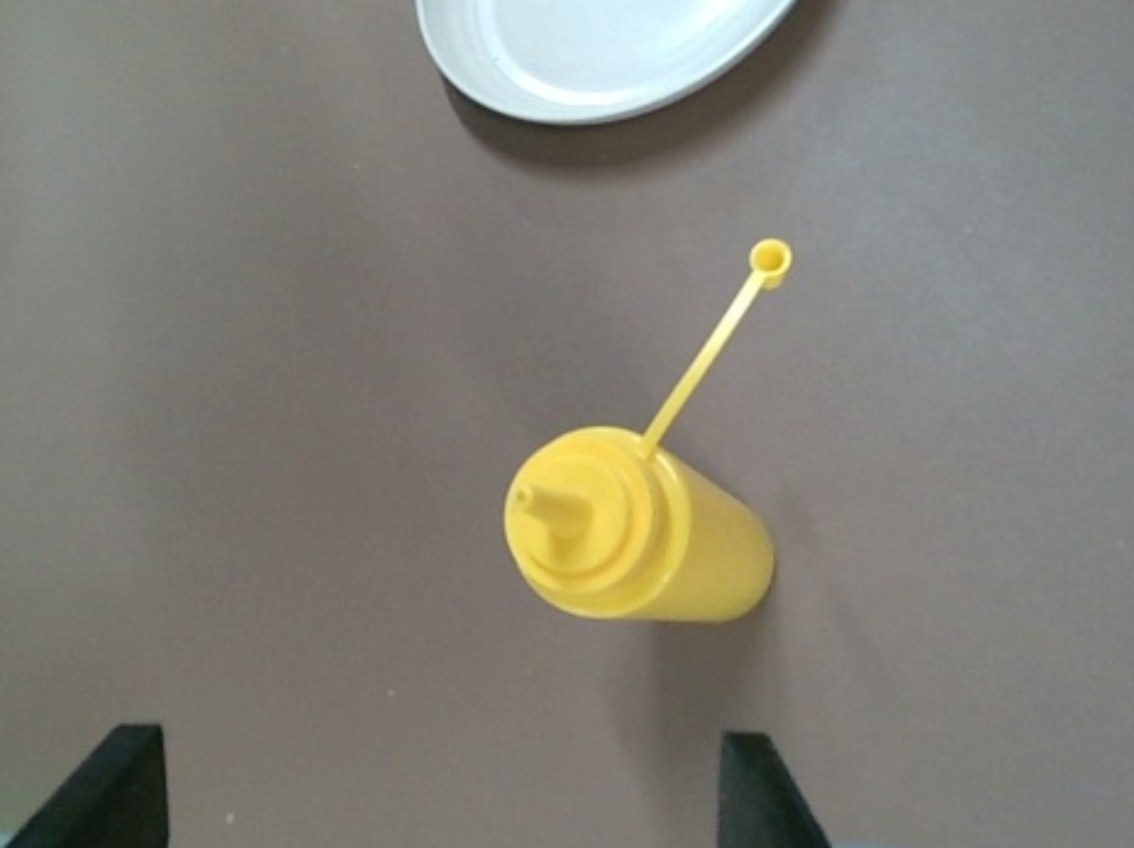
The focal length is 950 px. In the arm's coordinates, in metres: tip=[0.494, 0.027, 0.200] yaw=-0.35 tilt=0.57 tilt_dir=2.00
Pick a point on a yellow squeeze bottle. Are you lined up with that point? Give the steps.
Yellow squeeze bottle: pixel (623, 532)
Going straight down, the gripper lands at: (711, 708)
Gap right in the image ≈ 0.017 m (measured parallel to the ground, though from here the point appears left of the landing spot)
Gap up in the image ≈ 0.044 m
Image right, in the arm's axes = (cos(yaw), sin(yaw)) = (cos(-0.35), sin(-0.35)) = (0.939, -0.343)
Image up, in the arm's axes = (-sin(yaw), cos(yaw)) = (0.343, 0.939)
Move = gap right × image right + gap up × image up = 0.017 × (0.939, -0.343) + 0.044 × (0.343, 0.939) = (0.031, 0.035) m
New position = tip + move = (0.494, 0.027) + (0.031, 0.035) = (0.525, 0.062) m
Distance to move = √(0.031² + 0.035²) = 0.047 m
Lined up (within 0.02 m)? 0.047 ≥ 0.02, so no
